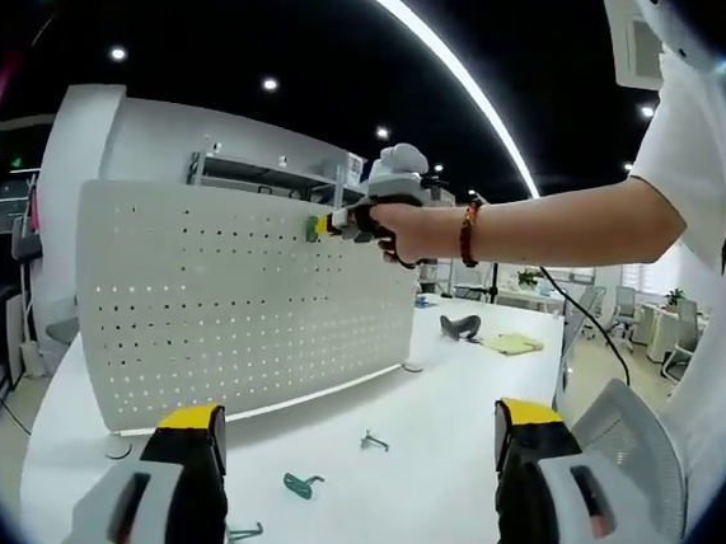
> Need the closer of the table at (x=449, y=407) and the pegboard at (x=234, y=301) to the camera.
Going with the pegboard.
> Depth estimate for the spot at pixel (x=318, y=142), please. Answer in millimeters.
Close to 3361 mm.
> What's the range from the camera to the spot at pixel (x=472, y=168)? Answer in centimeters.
Roughly 468.1 cm.
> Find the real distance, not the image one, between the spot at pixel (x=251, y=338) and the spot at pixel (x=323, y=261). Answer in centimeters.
Estimated: 18.6 cm.
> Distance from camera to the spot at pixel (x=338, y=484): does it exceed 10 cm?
Yes.
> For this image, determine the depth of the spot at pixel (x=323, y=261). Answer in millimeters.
About 478 mm.
